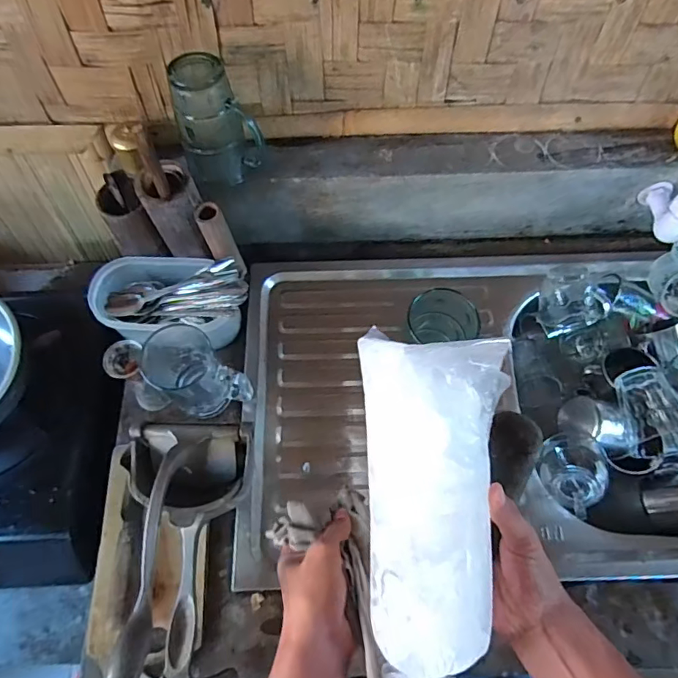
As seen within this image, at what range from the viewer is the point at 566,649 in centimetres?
36.6

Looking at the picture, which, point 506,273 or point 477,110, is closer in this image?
point 477,110

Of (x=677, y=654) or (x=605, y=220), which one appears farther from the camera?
(x=605, y=220)

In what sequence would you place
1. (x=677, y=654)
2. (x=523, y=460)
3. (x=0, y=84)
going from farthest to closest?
(x=0, y=84) > (x=677, y=654) > (x=523, y=460)

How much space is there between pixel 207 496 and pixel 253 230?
13.95 inches

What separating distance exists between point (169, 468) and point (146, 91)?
431mm

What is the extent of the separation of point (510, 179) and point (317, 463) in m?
0.418

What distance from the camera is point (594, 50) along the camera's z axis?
1.841 feet

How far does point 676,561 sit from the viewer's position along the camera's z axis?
528 millimetres

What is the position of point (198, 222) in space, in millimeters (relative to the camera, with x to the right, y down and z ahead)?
(-157, -130, 549)

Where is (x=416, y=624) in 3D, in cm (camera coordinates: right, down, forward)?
(5.3, 19.8, 34.1)

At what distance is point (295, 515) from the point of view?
0.456m

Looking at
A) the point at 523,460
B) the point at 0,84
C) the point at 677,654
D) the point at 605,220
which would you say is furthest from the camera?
the point at 605,220

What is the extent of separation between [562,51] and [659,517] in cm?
54.6

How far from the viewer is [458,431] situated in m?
0.351

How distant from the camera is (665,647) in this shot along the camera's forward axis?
0.491 m

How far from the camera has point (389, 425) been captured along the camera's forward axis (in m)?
0.375

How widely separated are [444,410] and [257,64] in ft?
1.473

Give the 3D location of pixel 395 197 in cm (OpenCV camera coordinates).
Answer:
(7.1, -17.8, 62.0)

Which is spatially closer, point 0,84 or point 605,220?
point 0,84

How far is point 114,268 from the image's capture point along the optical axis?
59.7 cm

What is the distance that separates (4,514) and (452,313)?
556 millimetres

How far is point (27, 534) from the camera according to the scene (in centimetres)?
55.8
